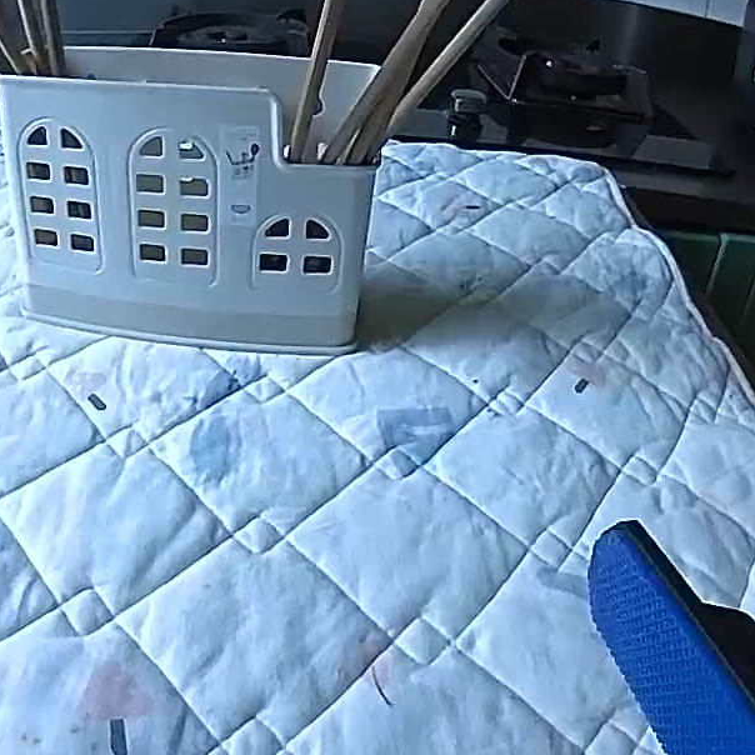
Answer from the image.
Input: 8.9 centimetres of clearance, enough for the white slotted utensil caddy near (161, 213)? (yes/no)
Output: no
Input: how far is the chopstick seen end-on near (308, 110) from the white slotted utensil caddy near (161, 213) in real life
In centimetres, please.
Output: 9.4 centimetres
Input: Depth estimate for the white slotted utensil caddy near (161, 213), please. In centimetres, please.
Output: 38.0 centimetres
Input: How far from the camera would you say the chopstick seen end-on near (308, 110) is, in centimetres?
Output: 33.4 centimetres
